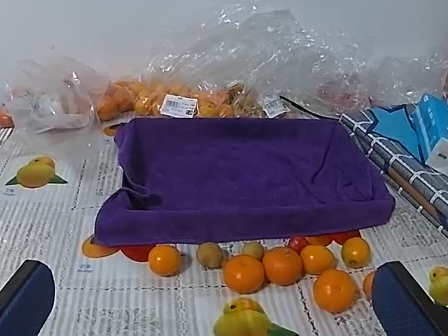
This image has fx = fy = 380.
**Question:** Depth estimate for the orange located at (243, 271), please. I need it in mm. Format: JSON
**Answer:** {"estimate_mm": 354}

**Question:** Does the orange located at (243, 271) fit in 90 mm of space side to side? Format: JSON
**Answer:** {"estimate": true}

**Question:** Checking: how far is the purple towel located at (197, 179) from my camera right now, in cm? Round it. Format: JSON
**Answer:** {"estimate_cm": 50}

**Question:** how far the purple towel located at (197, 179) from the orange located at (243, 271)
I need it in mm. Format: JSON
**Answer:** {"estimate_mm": 174}

